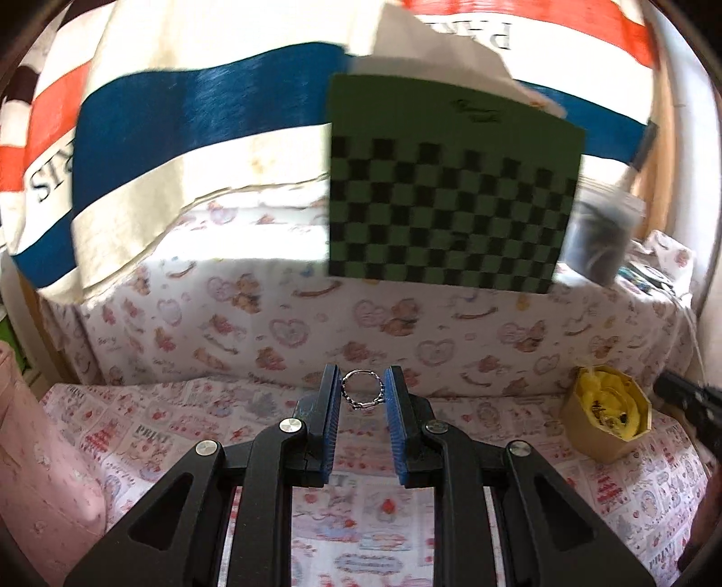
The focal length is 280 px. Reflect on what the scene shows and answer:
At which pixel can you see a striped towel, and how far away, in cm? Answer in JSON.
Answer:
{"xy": [181, 113], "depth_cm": 12.3}

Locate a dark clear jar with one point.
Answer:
(605,235)

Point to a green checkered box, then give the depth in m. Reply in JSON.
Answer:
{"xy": [451, 190], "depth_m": 0.148}

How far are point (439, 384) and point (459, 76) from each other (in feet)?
0.864

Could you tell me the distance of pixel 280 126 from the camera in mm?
152

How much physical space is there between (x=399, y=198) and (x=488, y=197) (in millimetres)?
56

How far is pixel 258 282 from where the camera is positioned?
0.711 feet

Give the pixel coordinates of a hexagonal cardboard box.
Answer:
(605, 416)

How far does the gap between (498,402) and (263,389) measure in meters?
0.251

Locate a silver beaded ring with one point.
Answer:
(362,389)

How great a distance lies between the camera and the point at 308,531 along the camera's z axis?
14.3 cm

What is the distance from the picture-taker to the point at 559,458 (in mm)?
186

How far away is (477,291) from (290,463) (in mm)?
188

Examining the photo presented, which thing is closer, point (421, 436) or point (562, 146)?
point (421, 436)

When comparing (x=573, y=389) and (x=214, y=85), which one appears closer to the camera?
(x=214, y=85)

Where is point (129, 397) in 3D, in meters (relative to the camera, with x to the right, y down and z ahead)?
(-0.274, 0.115, 0.231)

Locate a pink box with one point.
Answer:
(41, 452)

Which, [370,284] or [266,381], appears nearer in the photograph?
[370,284]

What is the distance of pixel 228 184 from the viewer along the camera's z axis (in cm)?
17.7

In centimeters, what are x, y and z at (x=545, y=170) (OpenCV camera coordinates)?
(11.8, -8.4, 13.2)

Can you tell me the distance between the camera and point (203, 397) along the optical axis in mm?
249

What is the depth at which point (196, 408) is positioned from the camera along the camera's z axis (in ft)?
0.776

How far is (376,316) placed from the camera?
0.732 feet
